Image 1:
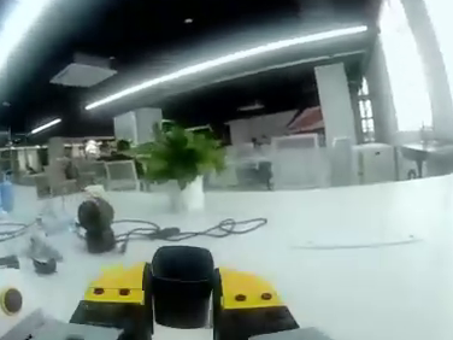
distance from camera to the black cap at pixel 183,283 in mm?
93 mm
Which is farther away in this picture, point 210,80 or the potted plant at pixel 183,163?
point 210,80
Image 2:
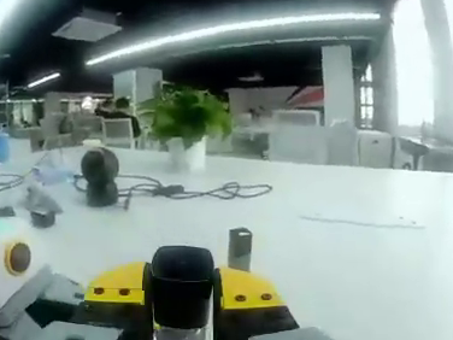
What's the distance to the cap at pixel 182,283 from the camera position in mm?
94 mm
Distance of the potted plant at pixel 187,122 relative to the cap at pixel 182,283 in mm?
791 mm
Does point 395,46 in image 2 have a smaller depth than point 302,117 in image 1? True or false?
true
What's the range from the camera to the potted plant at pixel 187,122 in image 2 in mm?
849 mm
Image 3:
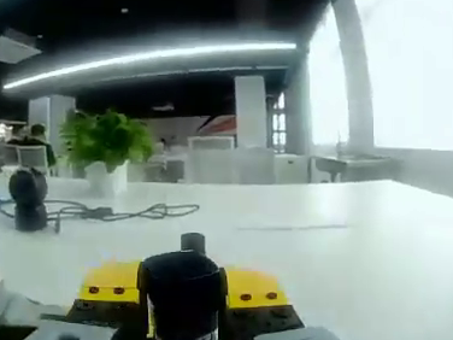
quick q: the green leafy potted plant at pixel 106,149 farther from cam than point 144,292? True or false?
true
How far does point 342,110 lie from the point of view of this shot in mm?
2698 mm
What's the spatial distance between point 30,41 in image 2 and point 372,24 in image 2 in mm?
5730 mm
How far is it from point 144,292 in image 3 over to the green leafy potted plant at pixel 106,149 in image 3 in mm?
795 mm
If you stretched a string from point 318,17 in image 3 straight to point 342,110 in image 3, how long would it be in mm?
1560 mm
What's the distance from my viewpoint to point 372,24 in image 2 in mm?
3155 mm
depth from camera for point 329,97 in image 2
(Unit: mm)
4256 mm
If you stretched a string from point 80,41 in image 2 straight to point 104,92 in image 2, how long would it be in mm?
1118 mm
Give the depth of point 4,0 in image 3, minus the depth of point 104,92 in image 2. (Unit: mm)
-2777 mm
